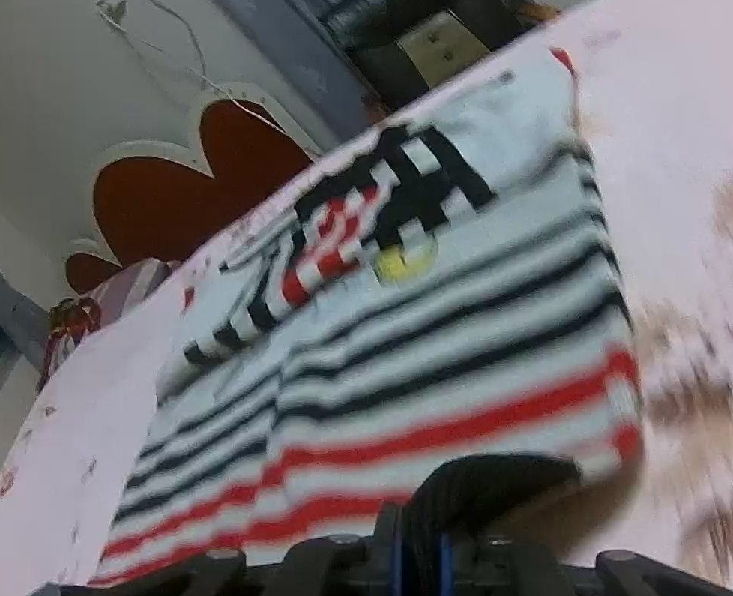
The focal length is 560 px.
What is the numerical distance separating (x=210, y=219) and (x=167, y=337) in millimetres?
1577

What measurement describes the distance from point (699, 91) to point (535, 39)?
29.7cm

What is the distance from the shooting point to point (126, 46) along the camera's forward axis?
1.824 meters

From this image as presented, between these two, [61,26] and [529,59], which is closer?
[529,59]

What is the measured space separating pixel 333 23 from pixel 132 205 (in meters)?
1.197

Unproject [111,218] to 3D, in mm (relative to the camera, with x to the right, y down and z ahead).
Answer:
(-1103, -373, 2235)

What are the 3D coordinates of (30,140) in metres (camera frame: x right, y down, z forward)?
(-1.486, -0.747, 2.090)

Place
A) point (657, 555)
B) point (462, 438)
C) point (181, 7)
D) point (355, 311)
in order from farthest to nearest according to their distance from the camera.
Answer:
point (181, 7), point (355, 311), point (462, 438), point (657, 555)

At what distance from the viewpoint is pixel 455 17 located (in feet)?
4.653

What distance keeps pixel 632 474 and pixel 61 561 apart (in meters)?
0.573

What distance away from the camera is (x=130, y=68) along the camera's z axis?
187.9cm

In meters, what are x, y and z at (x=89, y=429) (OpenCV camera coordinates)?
(-0.379, 0.164, 0.677)

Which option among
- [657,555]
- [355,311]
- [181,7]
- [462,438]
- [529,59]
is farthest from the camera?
[181,7]

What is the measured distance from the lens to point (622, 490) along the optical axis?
0.174 m

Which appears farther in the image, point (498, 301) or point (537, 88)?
point (537, 88)

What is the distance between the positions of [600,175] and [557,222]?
0.148ft

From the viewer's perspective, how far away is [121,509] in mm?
444

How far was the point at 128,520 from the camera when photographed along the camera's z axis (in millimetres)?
422

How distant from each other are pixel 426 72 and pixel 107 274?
172.2 centimetres

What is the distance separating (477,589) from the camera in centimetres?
8.5

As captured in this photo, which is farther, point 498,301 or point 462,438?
point 498,301

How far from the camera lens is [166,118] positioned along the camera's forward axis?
1986mm

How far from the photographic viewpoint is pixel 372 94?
1.525 m
